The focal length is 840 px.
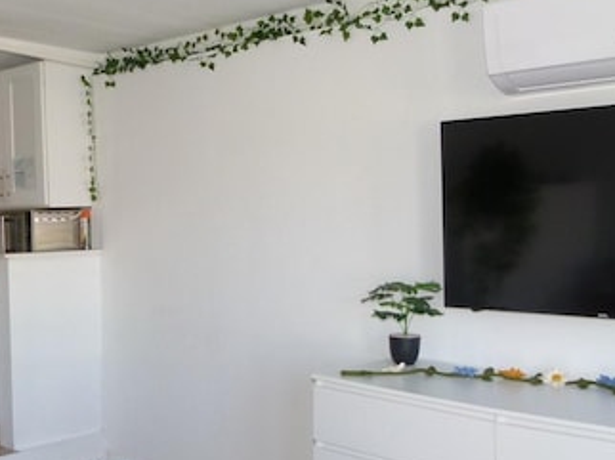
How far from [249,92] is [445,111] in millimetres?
1101

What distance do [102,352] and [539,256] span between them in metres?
2.76

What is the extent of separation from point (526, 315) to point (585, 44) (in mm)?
1008

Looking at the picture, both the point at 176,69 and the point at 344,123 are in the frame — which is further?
the point at 176,69

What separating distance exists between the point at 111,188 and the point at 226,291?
1.08 m

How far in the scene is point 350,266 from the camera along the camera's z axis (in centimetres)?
368

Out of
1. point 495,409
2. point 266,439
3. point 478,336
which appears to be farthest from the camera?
point 266,439

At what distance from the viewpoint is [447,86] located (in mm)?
3353

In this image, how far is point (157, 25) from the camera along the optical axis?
4093 millimetres

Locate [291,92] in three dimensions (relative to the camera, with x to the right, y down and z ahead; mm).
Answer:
(-79, -636, 3879)

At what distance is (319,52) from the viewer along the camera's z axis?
3.77 meters

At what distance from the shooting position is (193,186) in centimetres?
431

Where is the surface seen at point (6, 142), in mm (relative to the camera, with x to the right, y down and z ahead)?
(-1785, -522, 4832)

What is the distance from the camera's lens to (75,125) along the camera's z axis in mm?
4744

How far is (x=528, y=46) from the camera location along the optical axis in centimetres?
286

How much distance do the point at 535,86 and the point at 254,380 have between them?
1.94 m

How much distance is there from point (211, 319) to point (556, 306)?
1.85 meters

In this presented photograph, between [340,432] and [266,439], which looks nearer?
[340,432]

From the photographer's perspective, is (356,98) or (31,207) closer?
(356,98)

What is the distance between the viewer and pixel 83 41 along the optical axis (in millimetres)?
4414

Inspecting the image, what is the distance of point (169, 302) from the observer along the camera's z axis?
4455 mm

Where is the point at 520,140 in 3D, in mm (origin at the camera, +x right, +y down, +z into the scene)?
(753, -321, 3072)

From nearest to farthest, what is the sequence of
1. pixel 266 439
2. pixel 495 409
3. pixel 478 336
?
pixel 495 409
pixel 478 336
pixel 266 439
